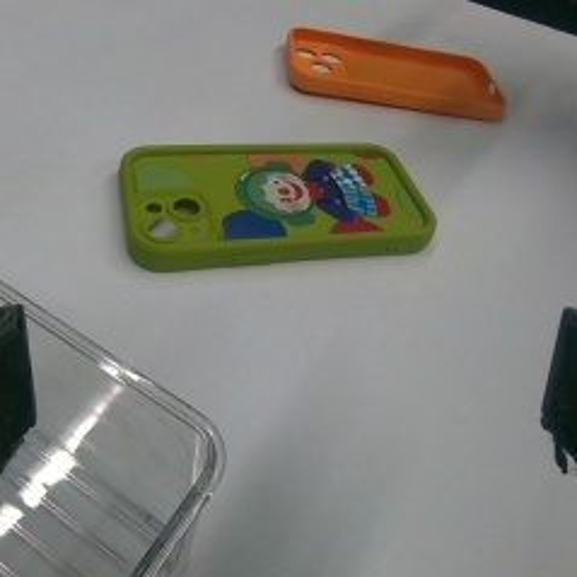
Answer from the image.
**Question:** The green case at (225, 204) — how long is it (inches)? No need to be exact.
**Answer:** around 6 in

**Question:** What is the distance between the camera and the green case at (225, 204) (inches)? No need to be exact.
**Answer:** It's about 10 in away.

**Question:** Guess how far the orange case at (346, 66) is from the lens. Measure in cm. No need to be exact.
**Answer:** Estimated at 38 cm.

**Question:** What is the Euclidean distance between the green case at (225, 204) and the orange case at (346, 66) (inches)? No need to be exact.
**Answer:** Straight line: 8 in.

